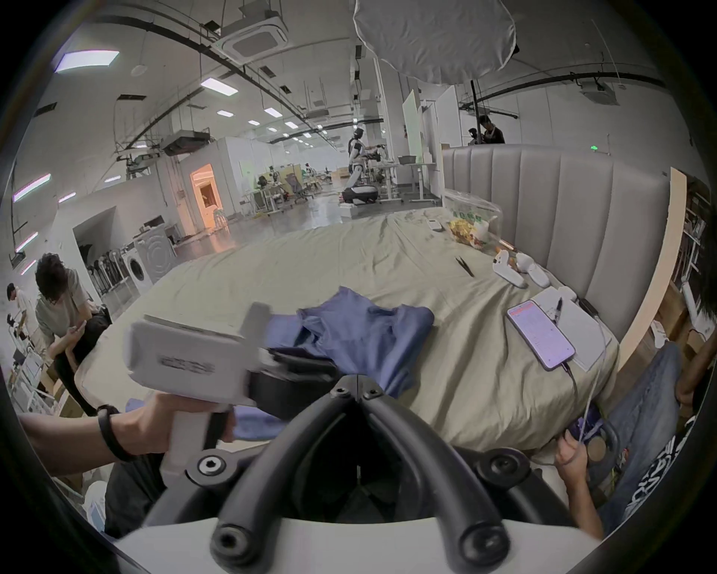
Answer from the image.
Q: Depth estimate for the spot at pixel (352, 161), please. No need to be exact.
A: approx. 3599 mm
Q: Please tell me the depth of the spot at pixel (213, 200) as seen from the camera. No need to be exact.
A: approx. 5744 mm
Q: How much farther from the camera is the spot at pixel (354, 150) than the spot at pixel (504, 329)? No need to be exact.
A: approx. 3118 mm
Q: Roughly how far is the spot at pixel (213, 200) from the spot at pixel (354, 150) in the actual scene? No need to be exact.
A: approx. 5410 mm
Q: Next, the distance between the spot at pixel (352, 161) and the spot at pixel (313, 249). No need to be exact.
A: approx. 3550 mm
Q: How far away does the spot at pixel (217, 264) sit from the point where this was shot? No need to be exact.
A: approx. 948 mm
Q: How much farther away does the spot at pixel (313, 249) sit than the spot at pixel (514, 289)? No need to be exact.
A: approx. 424 mm
